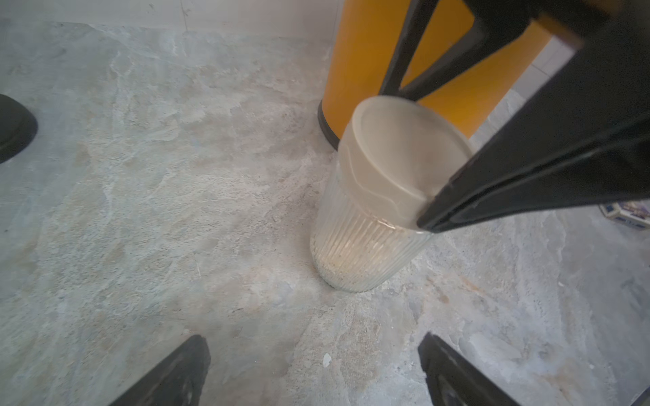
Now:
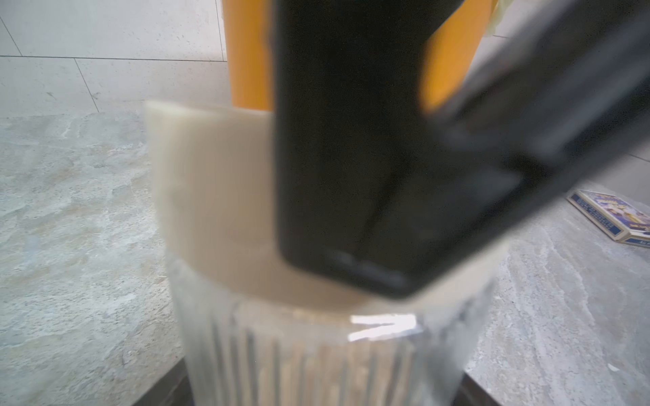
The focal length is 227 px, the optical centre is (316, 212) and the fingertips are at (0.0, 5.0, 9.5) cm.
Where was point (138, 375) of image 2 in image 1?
[284, 228]
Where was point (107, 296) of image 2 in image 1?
[253, 183]
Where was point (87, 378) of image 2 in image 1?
[258, 224]
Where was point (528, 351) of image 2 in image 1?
[510, 265]
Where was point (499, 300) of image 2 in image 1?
[500, 236]
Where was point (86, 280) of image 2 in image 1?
[237, 172]
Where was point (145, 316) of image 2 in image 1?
[278, 199]
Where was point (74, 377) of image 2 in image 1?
[251, 222]
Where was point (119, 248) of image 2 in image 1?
[249, 154]
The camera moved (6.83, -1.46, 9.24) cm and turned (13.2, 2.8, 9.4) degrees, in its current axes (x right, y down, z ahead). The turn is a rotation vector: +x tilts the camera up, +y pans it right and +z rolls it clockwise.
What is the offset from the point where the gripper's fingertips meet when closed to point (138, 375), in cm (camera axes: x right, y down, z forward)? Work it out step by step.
In image 1: (284, 228)
Lens distortion: small
With the camera's turn undone = (284, 228) rotated by (-13.2, -2.8, -9.4) degrees = (278, 289)
Parallax in x = 278 − 138 = 140 px
Pixels from centre = 278 − 316 = -38 px
Depth = (focal length × move right − pixels from centre × move ahead) / parallax = (227 × 6.83 − (-38) × 9.24) / 140 = (1550.41 − (-351.12)) / 140 = 1901.53 / 140 = 13.6 cm
Right of the camera ≈ -10.6 cm
Down from the camera ≈ 9.2 cm
Offset = (right, down, depth) − fingertips = (-10.6, 9.2, 13.6) − (0.0, 5.0, 9.5) = (-10.6, 4.2, 4.1) cm
Would the fingertips close on that exact spot? no
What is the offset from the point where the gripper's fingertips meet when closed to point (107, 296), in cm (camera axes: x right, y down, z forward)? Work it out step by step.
In image 1: (253, 183)
Lens distortion: small
With the camera's turn undone = (253, 183) rotated by (-13.2, -2.8, -9.4) degrees = (241, 247)
Parallax in x = 241 − 107 = 134 px
Pixels from centre = 241 − 316 = -75 px
Depth = (focal length × move right − pixels from centre × move ahead) / parallax = (227 × 6.83 − (-75) × 9.24) / 134 = (1550.41 − (-693)) / 134 = 2243.41 / 134 = 16.7 cm
Right of the camera ≈ -15.4 cm
Down from the camera ≈ 5.8 cm
Offset = (right, down, depth) − fingertips = (-15.4, 5.8, 16.7) − (0.0, 5.0, 9.5) = (-15.4, 0.8, 7.2) cm
Would the fingertips close on that exact spot? no
